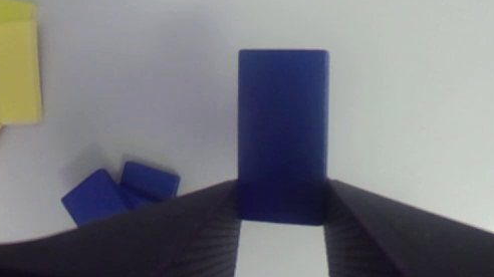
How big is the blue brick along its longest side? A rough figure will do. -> 5cm
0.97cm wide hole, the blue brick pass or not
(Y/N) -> N
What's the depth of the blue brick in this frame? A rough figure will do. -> 12cm
